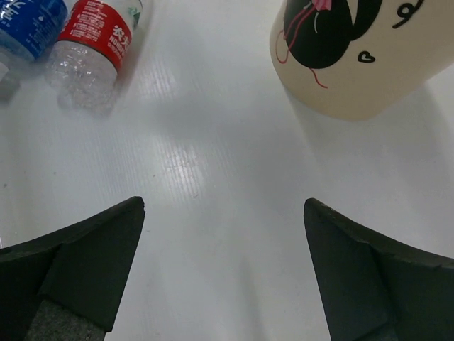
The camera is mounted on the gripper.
**Question:** Does the red-labelled bottle @ <96, 32> lie within pixel columns 0 to width / 2?
**Answer:** yes

**Question:** Does a leftward nudge carry the red-labelled bottle @ <96, 32> away from the centre or toward the centre of the image?
**Answer:** away from the centre

